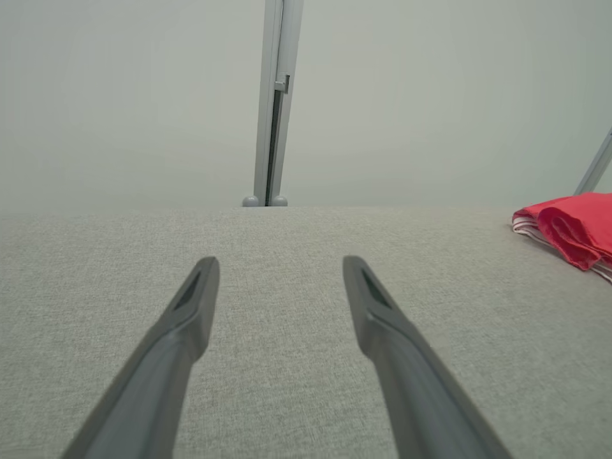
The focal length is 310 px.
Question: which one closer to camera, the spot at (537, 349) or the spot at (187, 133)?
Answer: the spot at (537, 349)

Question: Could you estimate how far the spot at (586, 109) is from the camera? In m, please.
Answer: 0.881 m

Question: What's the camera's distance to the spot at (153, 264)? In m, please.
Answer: 0.256 m

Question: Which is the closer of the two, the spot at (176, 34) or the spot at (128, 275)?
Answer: the spot at (128, 275)

